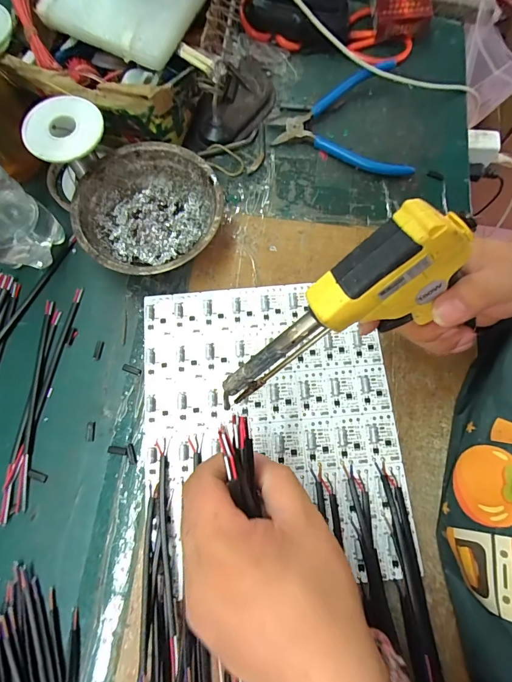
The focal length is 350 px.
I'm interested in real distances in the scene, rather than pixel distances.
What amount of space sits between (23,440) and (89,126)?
26.5 centimetres

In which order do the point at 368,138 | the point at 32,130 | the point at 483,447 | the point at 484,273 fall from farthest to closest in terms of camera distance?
the point at 368,138 > the point at 32,130 > the point at 483,447 > the point at 484,273

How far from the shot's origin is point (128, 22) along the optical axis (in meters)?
0.308

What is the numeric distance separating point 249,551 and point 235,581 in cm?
1.3

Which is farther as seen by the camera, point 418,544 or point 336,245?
point 336,245

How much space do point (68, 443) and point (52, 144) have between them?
0.805ft

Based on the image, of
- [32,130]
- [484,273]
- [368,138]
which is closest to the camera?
[484,273]

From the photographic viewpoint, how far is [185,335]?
0.306 metres

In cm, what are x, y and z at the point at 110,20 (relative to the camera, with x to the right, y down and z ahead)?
(-12.8, -28.3, 30.7)

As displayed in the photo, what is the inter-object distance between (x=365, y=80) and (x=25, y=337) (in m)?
0.422

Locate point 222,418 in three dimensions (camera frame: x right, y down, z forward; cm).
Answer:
(-2.7, 6.4, 28.8)

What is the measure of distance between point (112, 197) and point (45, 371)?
171 millimetres

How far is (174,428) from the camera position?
285 millimetres

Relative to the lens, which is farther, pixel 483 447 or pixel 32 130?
pixel 32 130

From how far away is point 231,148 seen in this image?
357 millimetres

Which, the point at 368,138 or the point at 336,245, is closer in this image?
the point at 336,245

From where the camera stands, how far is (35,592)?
256mm

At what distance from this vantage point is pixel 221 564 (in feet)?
0.509

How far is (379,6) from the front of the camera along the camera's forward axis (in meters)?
0.375

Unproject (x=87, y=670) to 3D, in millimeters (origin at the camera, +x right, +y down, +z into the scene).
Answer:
(-119, 234, 247)

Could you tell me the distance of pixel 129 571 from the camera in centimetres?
26.2

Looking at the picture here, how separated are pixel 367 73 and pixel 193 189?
0.219 m

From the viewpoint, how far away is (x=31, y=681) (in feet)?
0.786
